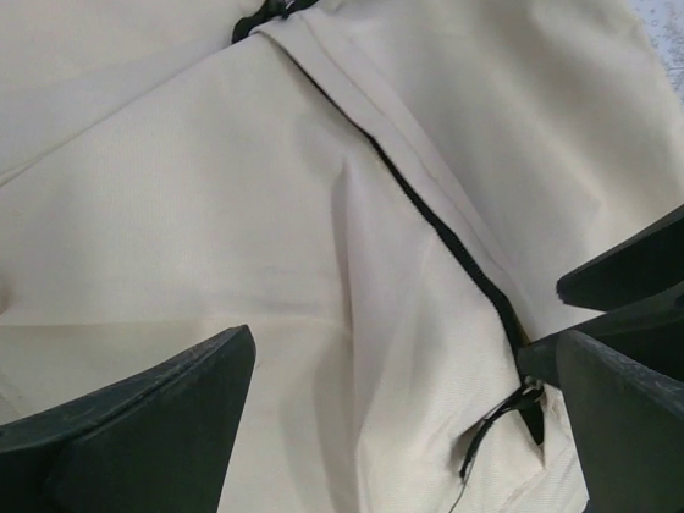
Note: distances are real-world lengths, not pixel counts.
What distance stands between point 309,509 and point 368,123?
15.8 cm

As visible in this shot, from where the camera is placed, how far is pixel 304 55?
0.224 meters

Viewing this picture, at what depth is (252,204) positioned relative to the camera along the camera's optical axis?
7.93 inches

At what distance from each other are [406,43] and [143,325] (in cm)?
17.8

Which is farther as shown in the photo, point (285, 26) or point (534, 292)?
point (534, 292)

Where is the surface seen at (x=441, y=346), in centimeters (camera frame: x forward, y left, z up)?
(19.8, -3.8, -3.5)

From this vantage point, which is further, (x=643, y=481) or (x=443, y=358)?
(x=443, y=358)

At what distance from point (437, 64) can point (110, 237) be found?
0.566 feet

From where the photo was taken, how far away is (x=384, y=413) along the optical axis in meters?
0.196

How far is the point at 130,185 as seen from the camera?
19.3cm

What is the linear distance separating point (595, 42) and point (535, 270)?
121mm

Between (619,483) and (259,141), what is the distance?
0.552ft

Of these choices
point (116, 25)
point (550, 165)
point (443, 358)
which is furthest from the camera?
point (550, 165)

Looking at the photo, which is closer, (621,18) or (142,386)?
(142,386)

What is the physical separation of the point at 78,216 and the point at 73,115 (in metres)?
0.040

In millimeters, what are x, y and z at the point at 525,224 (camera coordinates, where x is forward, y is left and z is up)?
(260, -94, 17)

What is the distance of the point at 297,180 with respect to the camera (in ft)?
0.685

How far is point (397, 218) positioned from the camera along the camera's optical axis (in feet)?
0.690

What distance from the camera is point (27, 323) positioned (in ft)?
0.594

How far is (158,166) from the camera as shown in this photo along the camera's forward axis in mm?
198

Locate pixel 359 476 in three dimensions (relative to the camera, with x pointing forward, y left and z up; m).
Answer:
(0.194, -0.007, -0.083)

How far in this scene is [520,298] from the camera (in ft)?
0.773

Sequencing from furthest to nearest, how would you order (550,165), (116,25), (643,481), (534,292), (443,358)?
(550,165) → (534,292) → (116,25) → (443,358) → (643,481)
